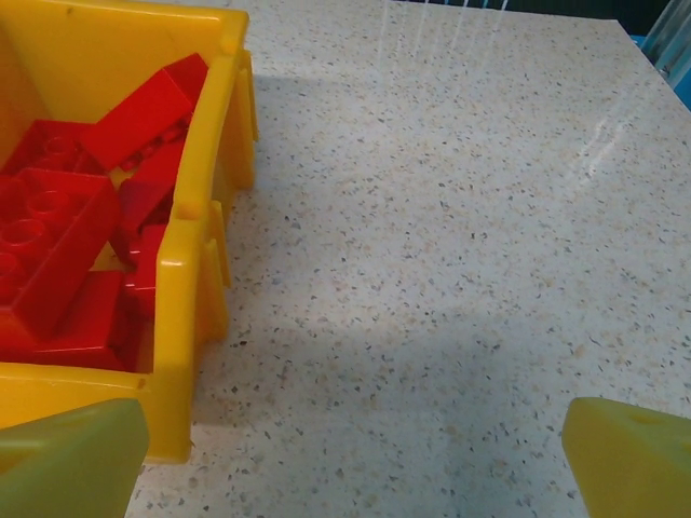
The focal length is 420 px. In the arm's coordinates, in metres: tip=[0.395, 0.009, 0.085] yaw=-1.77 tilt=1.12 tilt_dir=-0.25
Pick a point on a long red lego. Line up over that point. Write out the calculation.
Long red lego: at (152, 118)
Spot straight below the gripper: (332, 484)
Error right in the image ~ -0.087 m
Error up in the image ~ 0.138 m
Image right, in the arm's axes = (cos(yaw), sin(yaw)) = (cos(-1.77), sin(-1.77)) = (-0.198, -0.980)
Image up, in the arm's axes = (-sin(yaw), cos(yaw)) = (0.980, -0.198)
Move = error right * image right + error up * image up = -0.087 * (-0.198, -0.980) + 0.138 * (0.980, -0.198) = (0.152, 0.058) m
New position = tip + move = (0.395, 0.009) + (0.152, 0.058) = (0.547, 0.067) m
Length of the move = sqrt(0.152**2 + 0.058**2) = 0.163 m
Lined up before the move (within 0.02 m)? 0.163 >= 0.02, so no
